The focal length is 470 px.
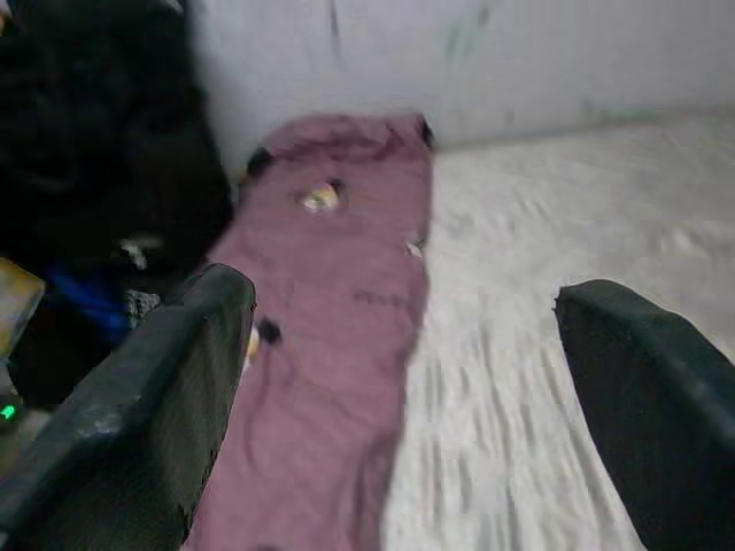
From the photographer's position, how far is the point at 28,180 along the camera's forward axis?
972 mm

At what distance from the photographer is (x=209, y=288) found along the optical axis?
86mm

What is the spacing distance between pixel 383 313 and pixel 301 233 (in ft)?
1.089

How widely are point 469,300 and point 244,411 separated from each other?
36.1cm

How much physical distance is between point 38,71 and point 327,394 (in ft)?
2.673

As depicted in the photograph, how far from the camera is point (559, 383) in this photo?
553 millimetres

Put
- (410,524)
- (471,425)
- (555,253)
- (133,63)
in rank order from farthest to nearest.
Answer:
1. (133,63)
2. (555,253)
3. (471,425)
4. (410,524)

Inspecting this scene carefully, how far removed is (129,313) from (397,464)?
2.801ft

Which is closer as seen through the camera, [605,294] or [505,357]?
[605,294]

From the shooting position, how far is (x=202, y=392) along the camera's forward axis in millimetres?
74

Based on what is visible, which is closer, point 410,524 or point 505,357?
point 410,524

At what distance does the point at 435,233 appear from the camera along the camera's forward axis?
899mm

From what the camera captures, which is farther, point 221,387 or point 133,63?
point 133,63

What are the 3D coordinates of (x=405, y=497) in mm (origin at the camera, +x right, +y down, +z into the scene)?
(39, 232, 475)

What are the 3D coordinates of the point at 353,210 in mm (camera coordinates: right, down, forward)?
(-31, -127, 988)

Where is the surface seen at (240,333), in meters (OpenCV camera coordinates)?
(-0.026, 0.013, 0.095)

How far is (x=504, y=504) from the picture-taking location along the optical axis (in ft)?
1.477

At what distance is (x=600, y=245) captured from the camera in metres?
0.769

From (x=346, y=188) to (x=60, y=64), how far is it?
0.591 metres

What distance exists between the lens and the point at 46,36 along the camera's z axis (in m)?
0.836

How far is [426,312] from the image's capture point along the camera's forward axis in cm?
71.1

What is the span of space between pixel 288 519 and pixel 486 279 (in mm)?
463

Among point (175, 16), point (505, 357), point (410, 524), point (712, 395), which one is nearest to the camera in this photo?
point (712, 395)
